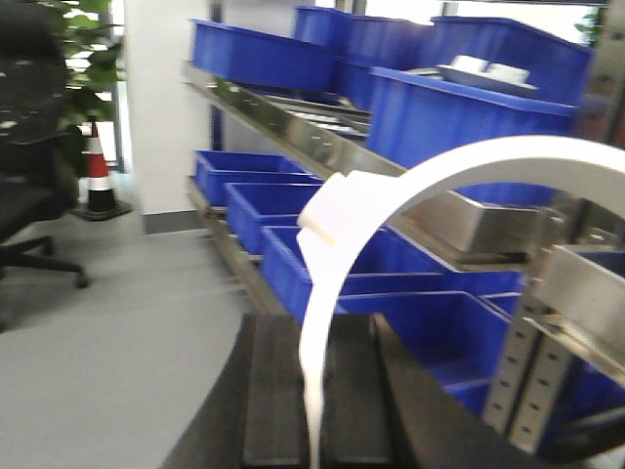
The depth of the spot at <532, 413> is 83 cm.
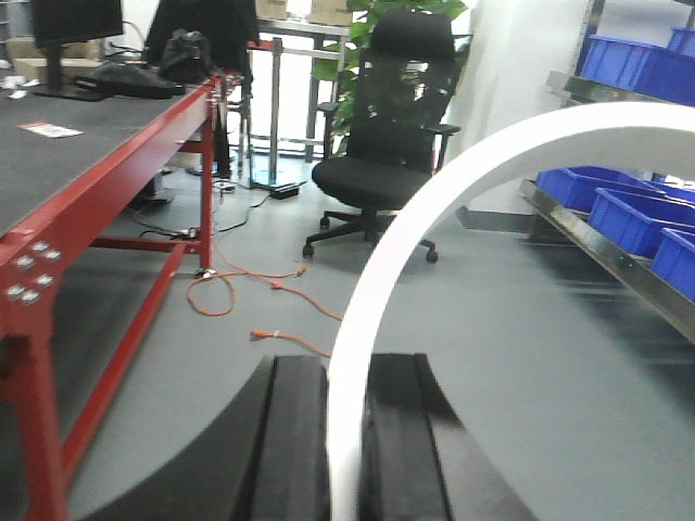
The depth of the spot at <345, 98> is 299 cm.
